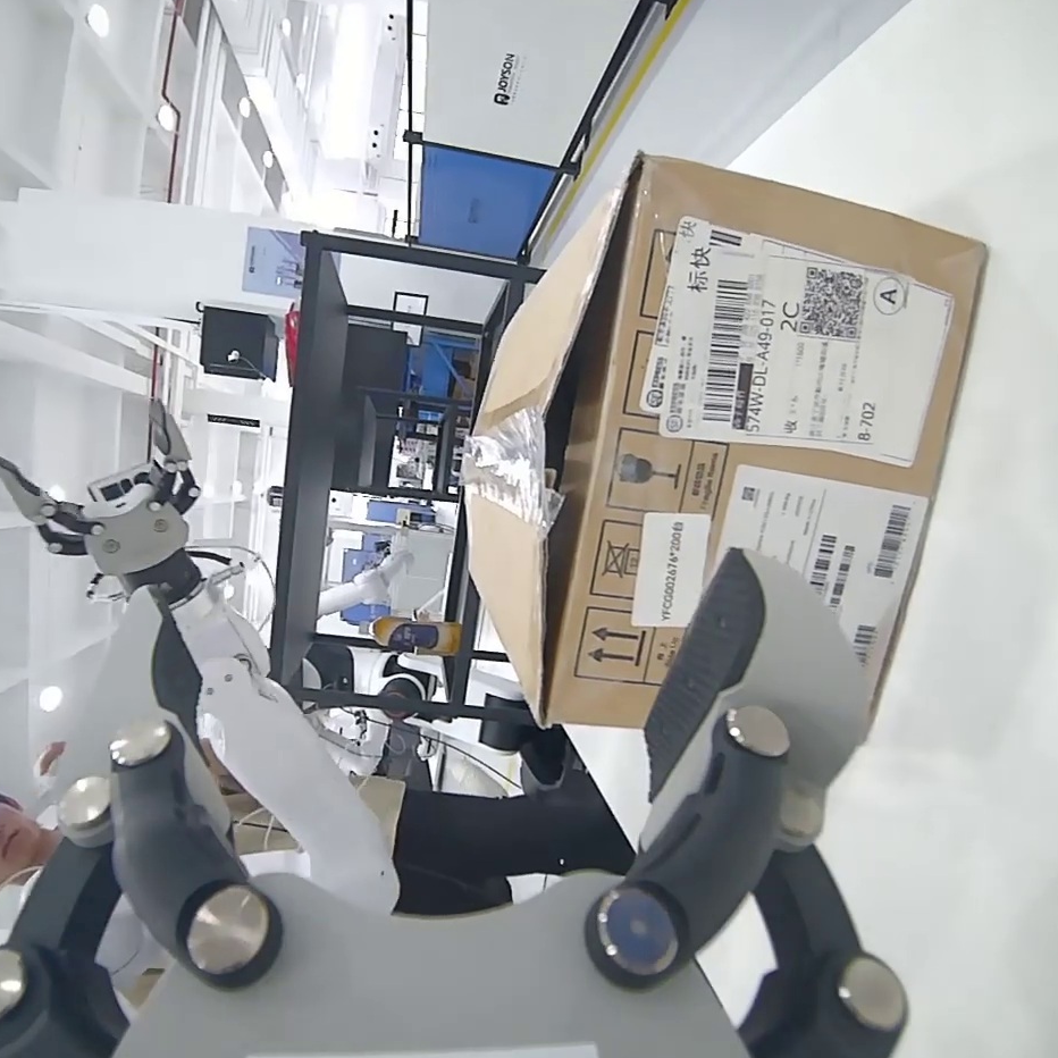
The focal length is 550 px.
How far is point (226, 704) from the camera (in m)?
0.48
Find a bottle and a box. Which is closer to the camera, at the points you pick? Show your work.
Bottle: at (402, 634), depth ~ 106.5 cm
Box: at (735, 359), depth ~ 22.2 cm
Comparison: 22.2 < 106.5
Closer to the camera: box
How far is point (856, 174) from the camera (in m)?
0.30
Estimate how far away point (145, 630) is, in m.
0.10
